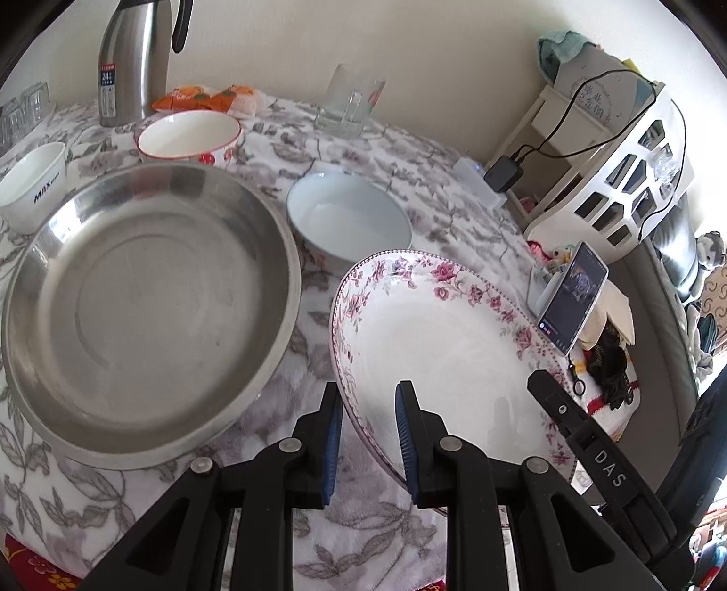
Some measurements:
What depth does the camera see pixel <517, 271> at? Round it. approximately 40 centimetres
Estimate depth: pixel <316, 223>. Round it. approximately 26 centimetres
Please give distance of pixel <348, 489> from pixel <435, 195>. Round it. approximately 40 centimetres
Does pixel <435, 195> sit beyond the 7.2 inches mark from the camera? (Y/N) Y
